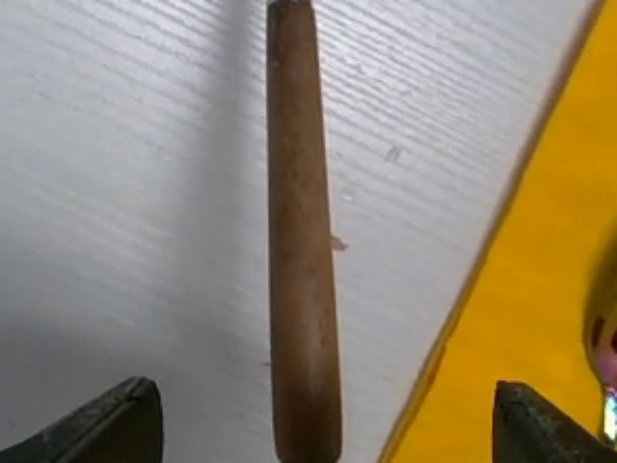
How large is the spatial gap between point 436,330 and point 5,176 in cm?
12.3

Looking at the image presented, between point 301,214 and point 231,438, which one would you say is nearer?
point 301,214

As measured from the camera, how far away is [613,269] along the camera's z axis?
25.3cm

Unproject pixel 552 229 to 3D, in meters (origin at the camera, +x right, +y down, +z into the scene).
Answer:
(0.073, -0.001, 0.244)

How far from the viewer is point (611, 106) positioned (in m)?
0.24

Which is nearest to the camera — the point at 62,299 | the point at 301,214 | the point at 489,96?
the point at 301,214

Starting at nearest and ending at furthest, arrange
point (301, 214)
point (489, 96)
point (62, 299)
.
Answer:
point (301, 214) → point (62, 299) → point (489, 96)

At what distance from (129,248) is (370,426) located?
0.09 m

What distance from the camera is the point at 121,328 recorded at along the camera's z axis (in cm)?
21.8

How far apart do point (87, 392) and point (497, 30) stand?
148 millimetres

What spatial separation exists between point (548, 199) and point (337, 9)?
0.08 meters

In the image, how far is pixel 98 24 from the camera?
208 millimetres

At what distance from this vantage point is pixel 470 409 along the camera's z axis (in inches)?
9.66

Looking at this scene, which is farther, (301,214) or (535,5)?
(535,5)

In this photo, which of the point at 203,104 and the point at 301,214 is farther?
the point at 203,104

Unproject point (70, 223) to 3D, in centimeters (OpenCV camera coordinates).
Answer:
(-5.9, -0.2, 21.2)

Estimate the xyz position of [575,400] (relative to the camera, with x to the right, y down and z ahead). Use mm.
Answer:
(85, 53, 255)

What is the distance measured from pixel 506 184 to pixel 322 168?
0.08 metres

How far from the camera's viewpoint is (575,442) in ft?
0.35

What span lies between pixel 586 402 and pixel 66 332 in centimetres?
15.9

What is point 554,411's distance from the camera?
0.12 m

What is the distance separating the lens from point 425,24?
22.8 centimetres

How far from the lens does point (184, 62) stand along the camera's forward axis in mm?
214
